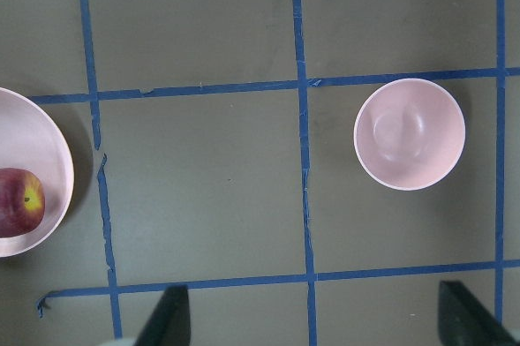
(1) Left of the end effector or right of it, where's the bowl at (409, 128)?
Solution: Right
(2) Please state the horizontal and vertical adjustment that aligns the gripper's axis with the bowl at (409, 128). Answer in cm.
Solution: 14 centimetres to the right / 4 centimetres up
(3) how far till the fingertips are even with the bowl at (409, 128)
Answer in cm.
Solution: 33 centimetres
